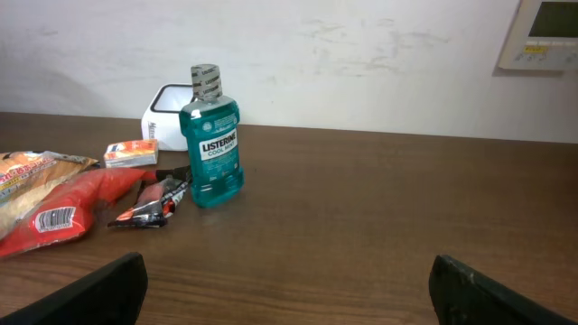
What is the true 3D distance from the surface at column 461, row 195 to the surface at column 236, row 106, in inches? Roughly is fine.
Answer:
13 inches
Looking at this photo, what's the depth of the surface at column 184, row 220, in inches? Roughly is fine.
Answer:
14 inches
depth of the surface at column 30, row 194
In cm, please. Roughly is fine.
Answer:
35 centimetres
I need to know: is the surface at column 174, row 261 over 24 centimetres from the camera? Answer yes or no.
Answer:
yes
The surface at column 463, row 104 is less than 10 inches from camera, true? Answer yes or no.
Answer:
no
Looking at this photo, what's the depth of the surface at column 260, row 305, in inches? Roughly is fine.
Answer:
10 inches
